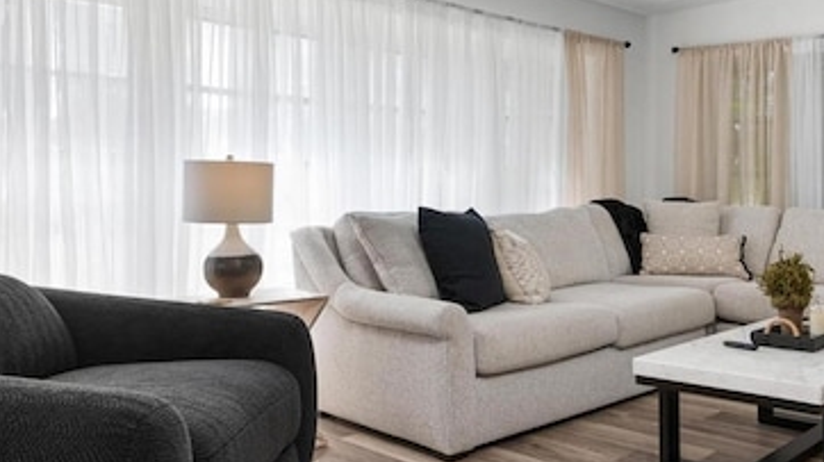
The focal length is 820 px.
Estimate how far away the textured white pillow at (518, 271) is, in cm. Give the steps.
Edges: (509, 229), (528, 304)
Actual span: about 37.9 cm
Span in the image = sqrt((528 - 509)^2 + (304 - 229)^2) = 77 px
Distance from the camera = focal length * actual span / span in the image = 820 * 37.9 / 77 = 403.6 cm
